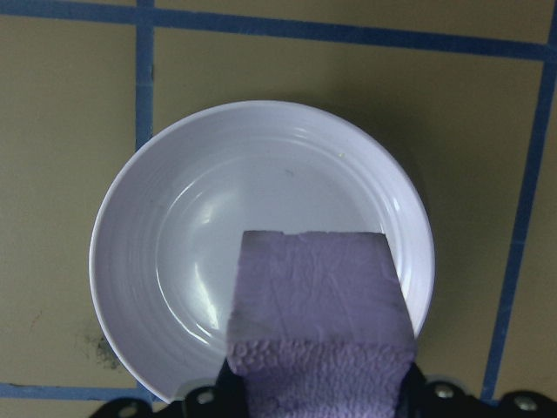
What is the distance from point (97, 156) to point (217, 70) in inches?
3.47

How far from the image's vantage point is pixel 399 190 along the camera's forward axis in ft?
0.76

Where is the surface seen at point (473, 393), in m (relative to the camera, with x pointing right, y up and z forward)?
(0.135, -0.133, 0.285)

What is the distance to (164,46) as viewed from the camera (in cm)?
23.0

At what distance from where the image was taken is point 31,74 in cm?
23.0

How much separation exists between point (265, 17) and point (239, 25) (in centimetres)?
1.5

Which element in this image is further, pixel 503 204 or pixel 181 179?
pixel 503 204

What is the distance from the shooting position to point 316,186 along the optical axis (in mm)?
246

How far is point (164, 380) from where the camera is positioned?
0.25 metres

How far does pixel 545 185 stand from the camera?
0.841 feet

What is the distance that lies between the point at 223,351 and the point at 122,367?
7.0cm

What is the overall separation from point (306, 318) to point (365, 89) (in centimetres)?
16.4

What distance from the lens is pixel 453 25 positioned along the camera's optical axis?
0.769ft

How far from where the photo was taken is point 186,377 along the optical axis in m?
0.26

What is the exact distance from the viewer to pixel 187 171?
236 mm

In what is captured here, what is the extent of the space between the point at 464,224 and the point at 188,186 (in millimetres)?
176

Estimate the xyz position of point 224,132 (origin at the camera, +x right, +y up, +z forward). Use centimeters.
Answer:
(-3.3, 4.2, 22.9)

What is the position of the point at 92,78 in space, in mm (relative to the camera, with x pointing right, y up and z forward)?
(-110, 74, 232)

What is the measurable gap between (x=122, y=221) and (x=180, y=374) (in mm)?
104

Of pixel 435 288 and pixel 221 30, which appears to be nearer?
pixel 221 30

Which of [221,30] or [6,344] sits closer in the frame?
[221,30]
